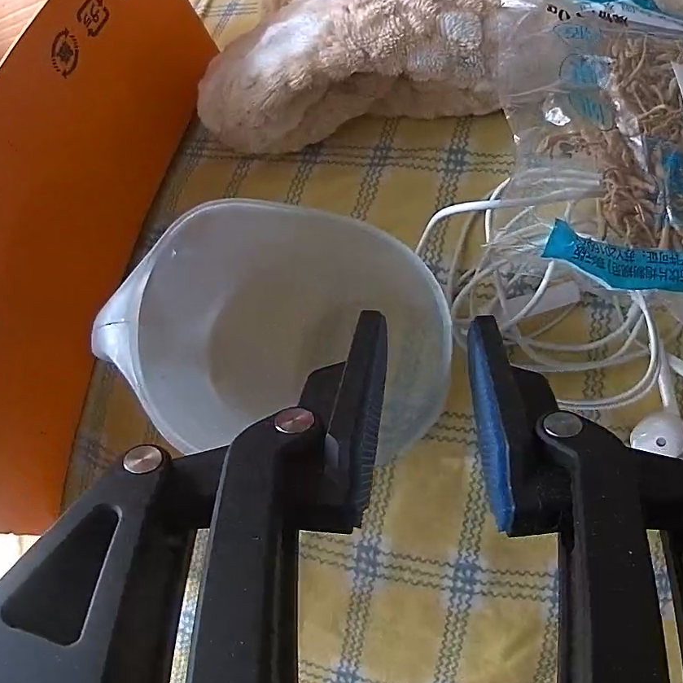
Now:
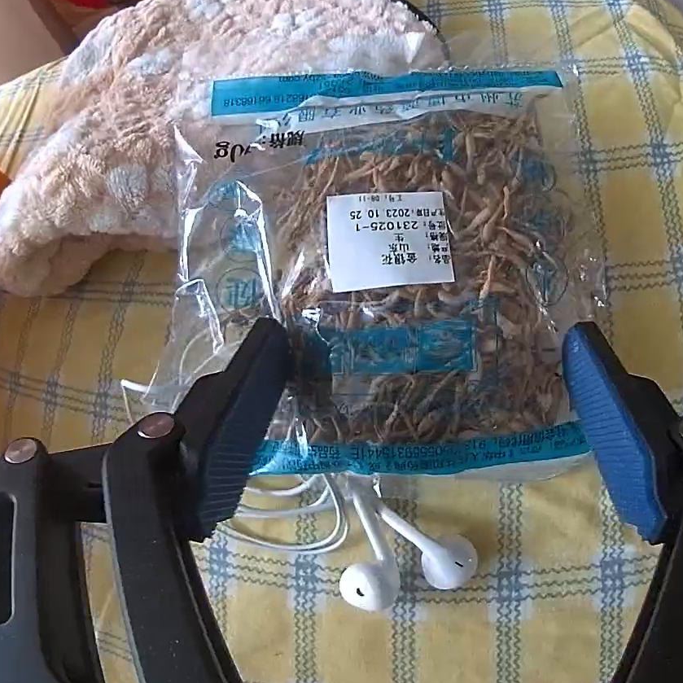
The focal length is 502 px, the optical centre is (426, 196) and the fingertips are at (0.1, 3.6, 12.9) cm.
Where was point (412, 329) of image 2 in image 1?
out of view
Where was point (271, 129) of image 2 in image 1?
[596, 8]
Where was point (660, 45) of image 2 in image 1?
out of view
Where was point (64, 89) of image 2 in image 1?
out of view
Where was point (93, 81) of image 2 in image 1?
out of view
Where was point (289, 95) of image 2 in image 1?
out of view
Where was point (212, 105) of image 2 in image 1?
out of view
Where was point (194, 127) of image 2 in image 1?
out of view
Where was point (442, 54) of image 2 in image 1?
out of view
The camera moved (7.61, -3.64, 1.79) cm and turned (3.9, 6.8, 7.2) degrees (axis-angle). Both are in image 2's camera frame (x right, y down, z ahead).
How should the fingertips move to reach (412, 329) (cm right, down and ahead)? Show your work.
Match in image 1: out of view, so can't triangulate
Estimated depth ~ 10.9 cm
Right of the camera = (x - centre x) * depth / focal length = (412 - 426) * 10.9 / 502 = -0.3 cm
Down from the camera = (y - centre y) * depth / focal length = (329 - 196) * 10.9 / 502 = 2.9 cm
From the fingertips = (right, down, depth) - fingertips = (-0.3, 2.9, 10.9) - (0.1, 3.6, 12.9) = (-0.4, -0.7, -2.0) cm
Would the fingertips close on that exact spot? maybe
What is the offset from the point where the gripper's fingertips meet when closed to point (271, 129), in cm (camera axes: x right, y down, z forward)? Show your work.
Match in image 1: (596, 8)
Lens distortion: too large to triangulate
Estimated depth ~ 13.9 cm
Right of the camera ~ -4.5 cm
Down from the camera ~ -1.9 cm
From the fingertips = (right, down, depth) - fingertips = (-4.5, -1.9, 13.9) - (0.1, 3.6, 12.9) = (-4.6, -5.5, 1.0) cm
Would the fingertips close on that exact spot? no
